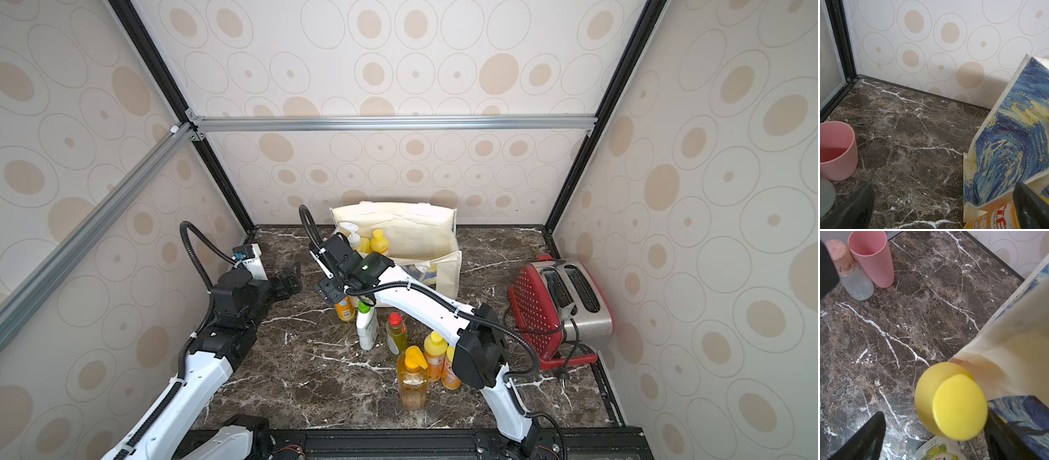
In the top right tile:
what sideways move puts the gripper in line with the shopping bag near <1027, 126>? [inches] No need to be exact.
Should be 4 in to the right.

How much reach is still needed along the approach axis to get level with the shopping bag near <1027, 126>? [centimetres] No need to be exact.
Around 9 cm forward.

